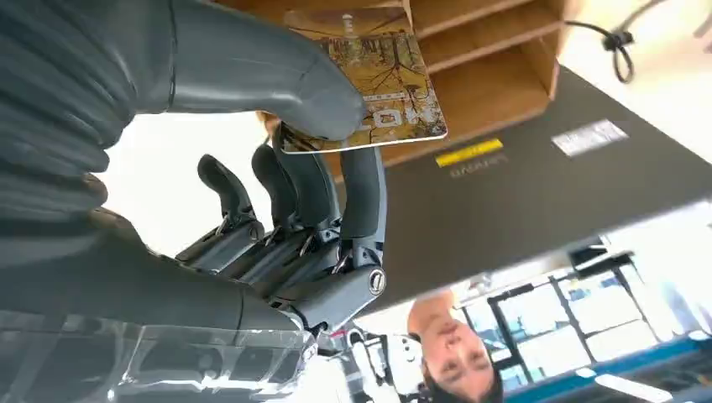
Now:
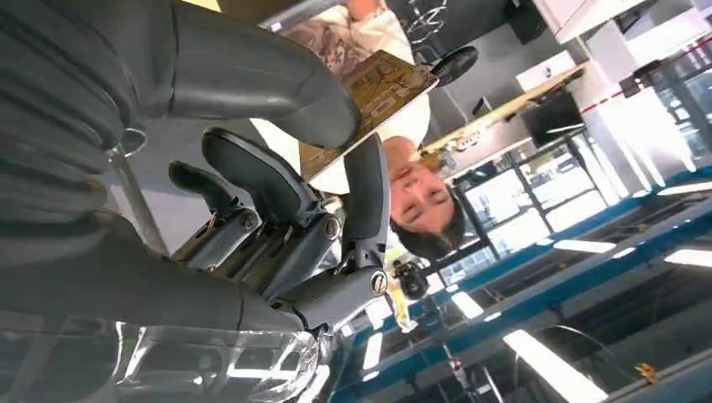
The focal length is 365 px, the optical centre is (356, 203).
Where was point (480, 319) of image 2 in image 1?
out of view
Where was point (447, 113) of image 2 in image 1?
hidden
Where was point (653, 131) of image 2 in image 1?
[710, 269]
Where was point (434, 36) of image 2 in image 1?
hidden
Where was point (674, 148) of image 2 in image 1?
out of view
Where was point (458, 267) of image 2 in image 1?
hidden
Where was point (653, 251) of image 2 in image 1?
out of view
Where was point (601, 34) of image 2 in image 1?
hidden
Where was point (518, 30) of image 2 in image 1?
hidden
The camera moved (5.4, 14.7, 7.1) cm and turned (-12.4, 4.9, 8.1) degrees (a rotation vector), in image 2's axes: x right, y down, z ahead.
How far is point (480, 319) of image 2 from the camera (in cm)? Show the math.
Match in image 1: out of view, so can't triangulate
Depth by eye ≈ 422.9 cm
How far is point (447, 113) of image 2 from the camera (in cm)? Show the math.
Match in image 1: hidden, so can't triangulate
Depth by eye ≈ 311.3 cm
